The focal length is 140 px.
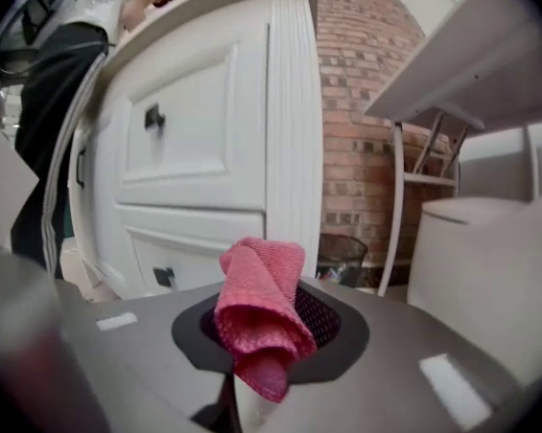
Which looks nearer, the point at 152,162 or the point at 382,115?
the point at 152,162

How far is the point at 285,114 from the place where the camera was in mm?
117

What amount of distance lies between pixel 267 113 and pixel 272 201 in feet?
0.288

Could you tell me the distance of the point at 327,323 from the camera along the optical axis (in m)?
0.064

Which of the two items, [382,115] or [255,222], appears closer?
[255,222]

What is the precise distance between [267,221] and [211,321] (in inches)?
3.87

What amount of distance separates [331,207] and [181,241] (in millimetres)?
598

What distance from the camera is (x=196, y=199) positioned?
161mm

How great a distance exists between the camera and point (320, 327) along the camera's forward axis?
6.8 cm

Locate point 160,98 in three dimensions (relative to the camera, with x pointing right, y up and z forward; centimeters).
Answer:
(-16.9, 17.3, 14.7)

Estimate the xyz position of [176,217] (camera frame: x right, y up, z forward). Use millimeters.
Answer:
(-123, -3, 171)

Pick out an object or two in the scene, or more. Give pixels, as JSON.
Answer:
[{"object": "cloth", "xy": [260, 314]}]

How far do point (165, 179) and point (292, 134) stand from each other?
0.561ft

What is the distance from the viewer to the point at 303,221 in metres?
0.136

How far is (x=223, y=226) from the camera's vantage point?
156mm

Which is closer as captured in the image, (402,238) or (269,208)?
(269,208)

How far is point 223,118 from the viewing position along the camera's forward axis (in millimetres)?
134

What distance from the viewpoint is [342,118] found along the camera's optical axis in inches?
20.41
